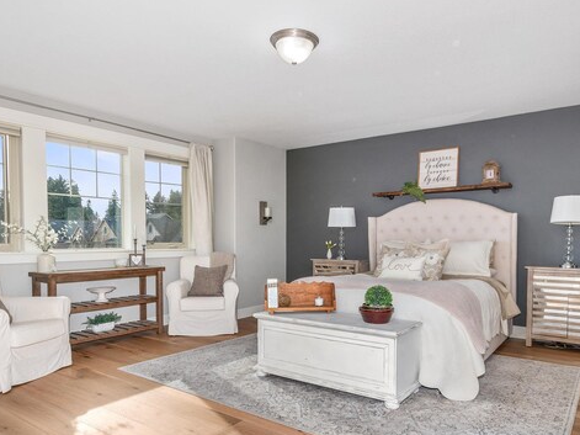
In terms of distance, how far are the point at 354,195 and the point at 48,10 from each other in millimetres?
4287

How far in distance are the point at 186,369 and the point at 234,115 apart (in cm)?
267

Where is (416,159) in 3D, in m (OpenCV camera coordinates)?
(1.63, -0.74, 5.49)

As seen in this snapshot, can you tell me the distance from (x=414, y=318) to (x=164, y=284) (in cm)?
353

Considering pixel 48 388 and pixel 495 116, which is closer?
pixel 48 388

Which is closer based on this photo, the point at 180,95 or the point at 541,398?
the point at 541,398

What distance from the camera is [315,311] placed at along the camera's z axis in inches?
138

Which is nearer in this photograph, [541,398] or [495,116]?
[541,398]

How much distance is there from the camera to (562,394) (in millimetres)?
2981

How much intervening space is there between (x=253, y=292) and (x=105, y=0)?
447 centimetres

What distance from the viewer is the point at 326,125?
5.34 metres

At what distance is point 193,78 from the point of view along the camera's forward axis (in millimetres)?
3776

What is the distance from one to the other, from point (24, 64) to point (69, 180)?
1584mm

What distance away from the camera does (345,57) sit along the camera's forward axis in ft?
10.6

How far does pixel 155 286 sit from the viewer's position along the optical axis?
528 centimetres

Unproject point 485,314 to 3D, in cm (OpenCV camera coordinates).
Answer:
(163, 81, 356)

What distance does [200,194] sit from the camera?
590 centimetres

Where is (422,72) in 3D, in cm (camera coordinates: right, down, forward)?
(110, -120, 349)

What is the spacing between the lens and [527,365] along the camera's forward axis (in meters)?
3.67

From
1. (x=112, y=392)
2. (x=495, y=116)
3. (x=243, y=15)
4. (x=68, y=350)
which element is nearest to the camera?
(x=243, y=15)

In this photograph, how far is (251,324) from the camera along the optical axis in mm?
5590

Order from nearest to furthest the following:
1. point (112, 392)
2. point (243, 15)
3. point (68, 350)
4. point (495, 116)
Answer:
point (243, 15) → point (112, 392) → point (68, 350) → point (495, 116)

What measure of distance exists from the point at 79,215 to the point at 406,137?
400cm
